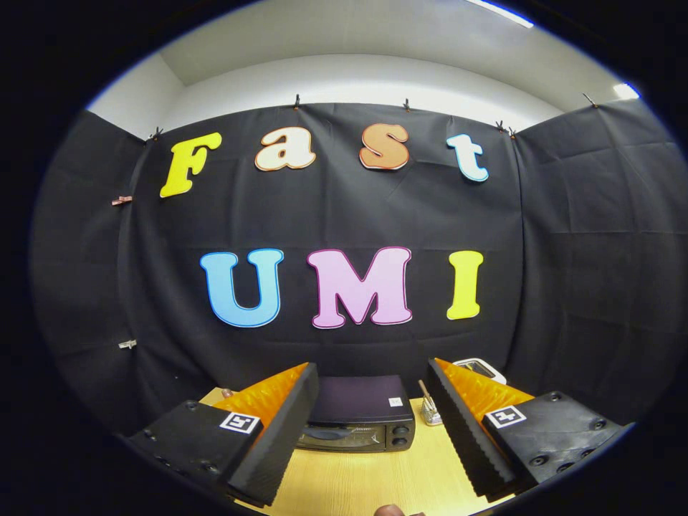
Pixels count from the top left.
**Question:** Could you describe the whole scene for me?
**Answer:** A fisheye view looks past two black and orange gripper fingers at a light wooden table with a dark appliance on it. Behind the table hangs a black cloth decorated with large colourful letters reading "Fast UMI". Pale walls and a ceiling with lights are visible above the cloth.

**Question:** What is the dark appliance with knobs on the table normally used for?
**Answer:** Toasting, baking or heating food.

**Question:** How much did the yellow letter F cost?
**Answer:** The photo can't show what the letter cost.

**Question:** Does the surface at column 387, row 160 lie beyond 2 m of the camera?
**Answer:** no

